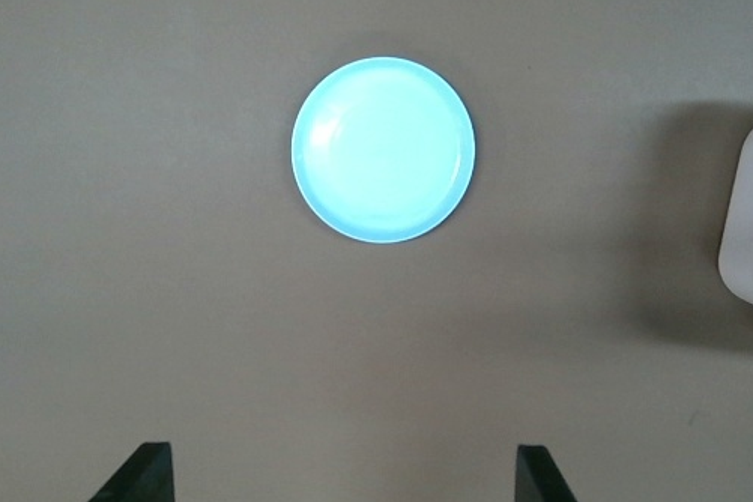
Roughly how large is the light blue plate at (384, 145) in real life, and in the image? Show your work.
Physical span ≈ 18.7 cm
Opposite edges: (318, 214), (449, 84)
Span in pixels = sqrt((449 - 318)^2 + (214 - 84)^2) = 185 px
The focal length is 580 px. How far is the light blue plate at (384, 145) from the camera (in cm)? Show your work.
Depth = focal length * physical span / span in pixels = 580 * 18.7 / 185 = 58.6 cm
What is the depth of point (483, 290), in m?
0.63
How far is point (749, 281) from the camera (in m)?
0.55
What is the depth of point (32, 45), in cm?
60.0
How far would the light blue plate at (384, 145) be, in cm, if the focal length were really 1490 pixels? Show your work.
Depth = focal length * physical span / span in pixels = 1490 * 18.7 / 185 = 150.6 cm
